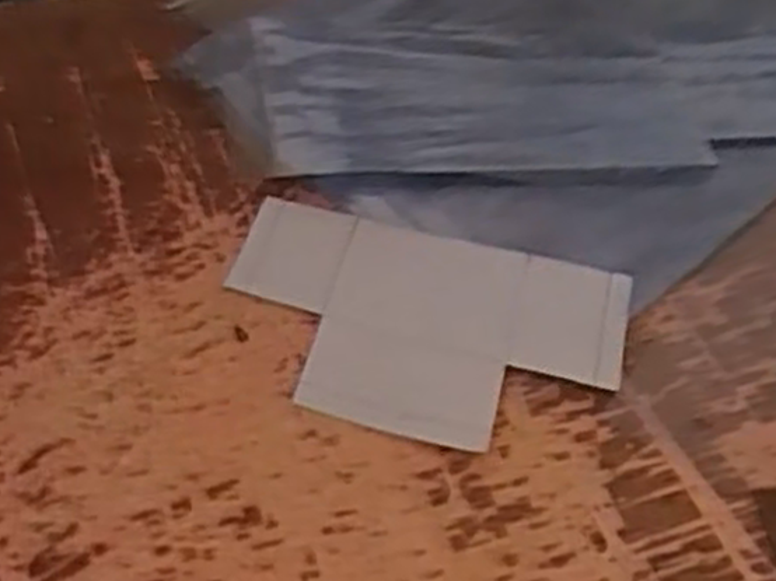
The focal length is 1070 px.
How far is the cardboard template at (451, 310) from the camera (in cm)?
46.0
